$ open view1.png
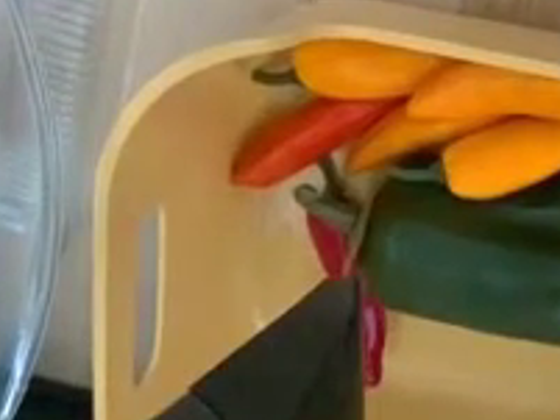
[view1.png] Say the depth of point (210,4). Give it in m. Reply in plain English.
0.235 metres.

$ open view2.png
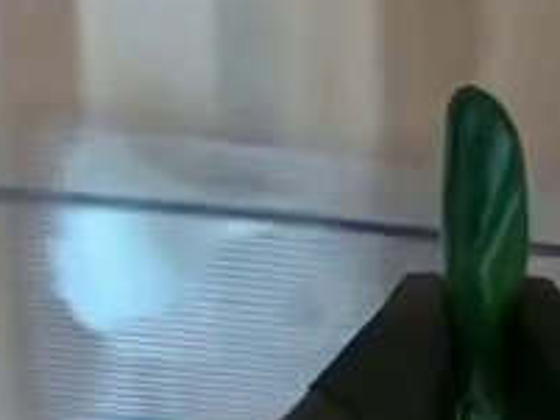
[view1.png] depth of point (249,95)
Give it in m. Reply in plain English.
0.235 metres or so.

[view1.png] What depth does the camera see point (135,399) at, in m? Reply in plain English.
Maybe 0.215 metres.

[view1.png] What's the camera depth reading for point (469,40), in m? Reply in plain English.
That's 0.183 metres.

